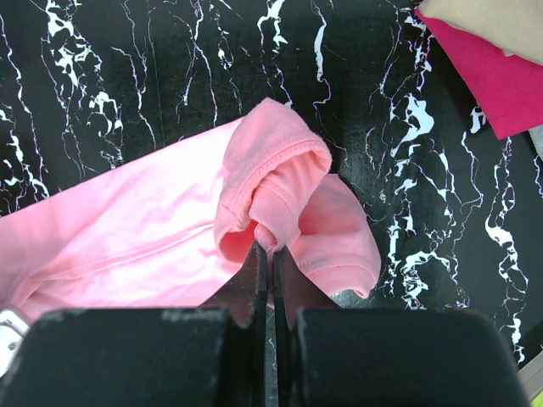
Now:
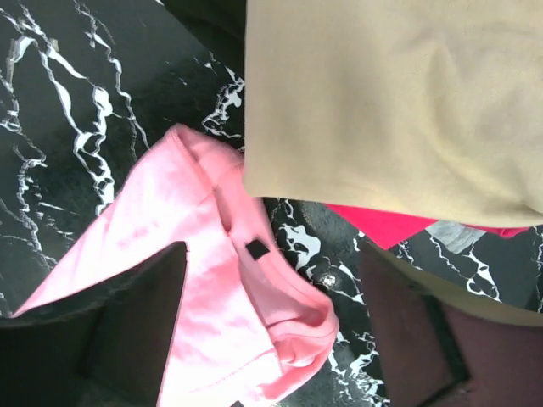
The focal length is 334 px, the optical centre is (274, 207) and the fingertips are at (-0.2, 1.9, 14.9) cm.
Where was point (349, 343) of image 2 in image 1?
[415, 235]
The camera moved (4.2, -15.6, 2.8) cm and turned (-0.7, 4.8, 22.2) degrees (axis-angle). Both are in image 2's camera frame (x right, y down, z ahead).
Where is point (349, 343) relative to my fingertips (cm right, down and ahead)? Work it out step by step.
Same point in image 1: (415, 235)
Lens distortion: small
With the camera's turn undone = (415, 235) rotated by (0.7, -4.8, -22.2) degrees = (383, 182)
Shift in y = 182 - 343 = -161 px
Pixels from centre = 182 - 207 = -25 px
Depth = (focal length * move down - pixels from centre * move ahead) / shift = (334 * (-15.6) - (-25) * 2.8) / (-161) = (-5210.4 - (-70)) / (-161) = -5140.4 / (-161) = 31.9 cm
Right of the camera: about 7.2 cm
Down from the camera: about 13.2 cm
Offset = (right, down, depth) - fingertips = (7.2, 13.2, 31.9) - (-0.2, 1.9, 14.9) = (7.4, 11.3, 17.0) cm
Between the fingers? no
